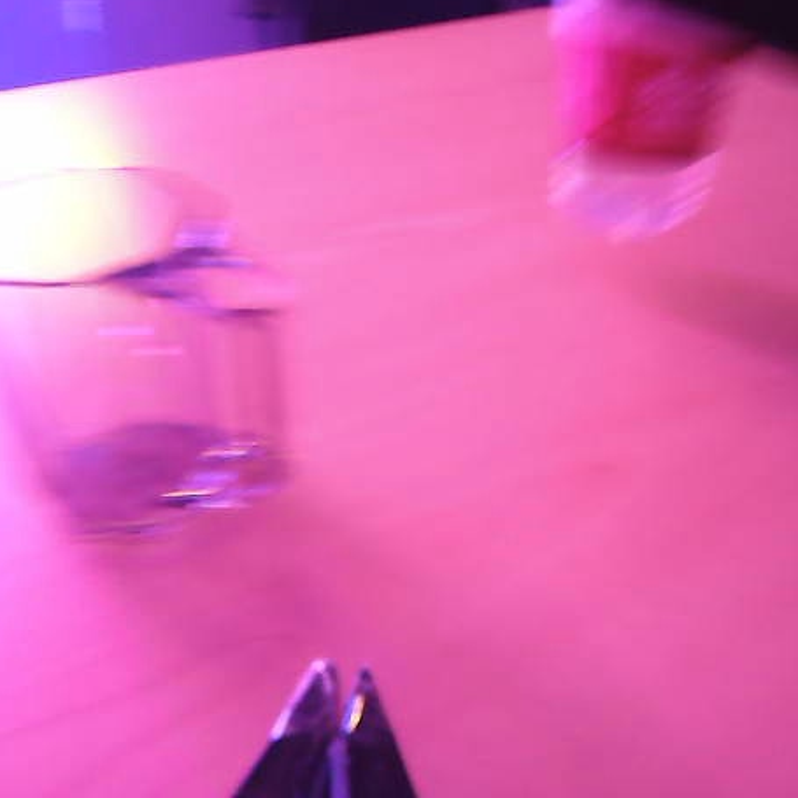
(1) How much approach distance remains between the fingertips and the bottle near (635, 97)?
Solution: Around 30.3 centimeters.
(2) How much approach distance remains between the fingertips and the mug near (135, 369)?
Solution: Around 13.5 centimeters.
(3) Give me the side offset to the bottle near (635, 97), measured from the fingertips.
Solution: Right: 10.0 centimeters.
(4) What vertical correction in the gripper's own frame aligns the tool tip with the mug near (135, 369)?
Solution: Down: 2.9 centimeters.
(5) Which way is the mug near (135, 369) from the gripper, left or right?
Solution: Left.
